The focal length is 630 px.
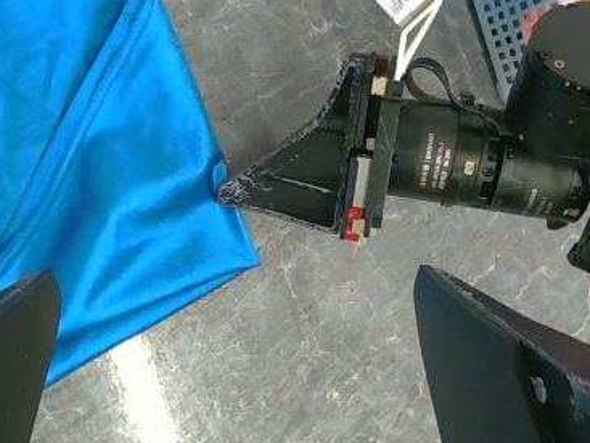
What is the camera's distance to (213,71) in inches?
16.09

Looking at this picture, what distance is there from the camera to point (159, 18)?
15.06 inches

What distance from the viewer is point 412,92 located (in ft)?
1.19

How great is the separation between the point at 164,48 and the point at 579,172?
0.25 m

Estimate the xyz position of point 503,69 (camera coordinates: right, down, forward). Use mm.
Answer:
(176, -129, 546)

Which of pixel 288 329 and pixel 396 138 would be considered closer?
pixel 396 138

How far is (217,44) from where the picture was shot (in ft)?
1.35

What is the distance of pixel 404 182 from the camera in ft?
1.15

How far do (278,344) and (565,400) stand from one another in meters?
0.35

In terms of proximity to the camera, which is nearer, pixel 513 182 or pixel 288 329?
pixel 513 182

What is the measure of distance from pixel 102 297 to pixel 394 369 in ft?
0.76

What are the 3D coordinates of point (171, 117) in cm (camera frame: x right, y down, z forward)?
(-7.8, -6.5, 38.7)

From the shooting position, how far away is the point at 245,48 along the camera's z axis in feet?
1.39

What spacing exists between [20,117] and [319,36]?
224 mm

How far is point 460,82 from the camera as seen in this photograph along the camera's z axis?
1.776ft

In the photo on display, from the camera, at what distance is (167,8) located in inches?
15.49

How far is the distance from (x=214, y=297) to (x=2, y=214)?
13.8 cm

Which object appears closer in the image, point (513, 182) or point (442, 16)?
point (513, 182)

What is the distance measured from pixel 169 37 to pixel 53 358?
0.20m

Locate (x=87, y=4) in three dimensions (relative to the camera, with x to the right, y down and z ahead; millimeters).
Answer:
(-123, -129, 361)

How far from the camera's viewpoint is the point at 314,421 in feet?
1.43

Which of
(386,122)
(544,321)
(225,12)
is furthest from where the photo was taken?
(544,321)

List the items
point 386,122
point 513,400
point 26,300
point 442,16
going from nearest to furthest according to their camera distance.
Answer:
point 513,400
point 26,300
point 386,122
point 442,16
